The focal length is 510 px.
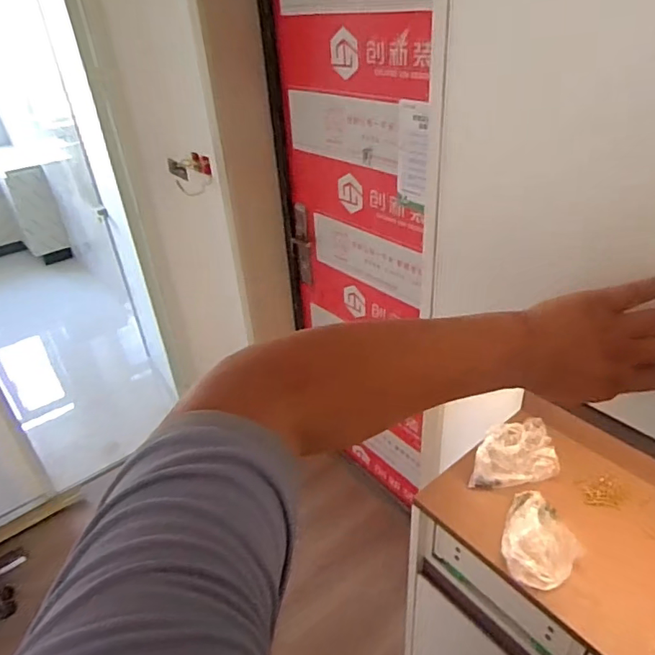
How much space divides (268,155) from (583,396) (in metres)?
1.797

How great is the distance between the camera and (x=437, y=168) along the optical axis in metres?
0.602

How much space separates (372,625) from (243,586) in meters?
2.172

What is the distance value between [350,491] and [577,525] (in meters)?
1.809

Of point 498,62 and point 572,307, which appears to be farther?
point 498,62

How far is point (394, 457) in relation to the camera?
7.419 ft

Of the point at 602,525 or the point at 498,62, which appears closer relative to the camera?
the point at 498,62

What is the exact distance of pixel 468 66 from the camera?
54.1cm

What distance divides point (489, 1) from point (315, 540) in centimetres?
245.1

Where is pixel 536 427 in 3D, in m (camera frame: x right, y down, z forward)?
(0.418, 0.200, 1.009)

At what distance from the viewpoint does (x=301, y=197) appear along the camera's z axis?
2018 mm

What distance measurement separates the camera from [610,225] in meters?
0.597

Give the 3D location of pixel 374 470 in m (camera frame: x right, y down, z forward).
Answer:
(0.221, 0.660, 2.379)

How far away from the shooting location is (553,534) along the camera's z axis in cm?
82.0

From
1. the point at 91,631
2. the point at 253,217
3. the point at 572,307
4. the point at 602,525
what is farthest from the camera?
the point at 253,217

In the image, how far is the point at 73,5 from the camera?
80.44 inches

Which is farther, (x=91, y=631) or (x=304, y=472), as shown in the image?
(x=304, y=472)

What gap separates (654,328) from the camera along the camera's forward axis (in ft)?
1.332

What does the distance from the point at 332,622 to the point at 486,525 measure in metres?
1.561

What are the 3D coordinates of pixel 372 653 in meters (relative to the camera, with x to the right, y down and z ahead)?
(0.174, 1.242, 1.962)

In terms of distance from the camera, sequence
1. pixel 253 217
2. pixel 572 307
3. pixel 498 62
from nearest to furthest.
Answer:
pixel 572 307, pixel 498 62, pixel 253 217

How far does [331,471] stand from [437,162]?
7.110ft

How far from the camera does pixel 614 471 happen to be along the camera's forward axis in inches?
37.20
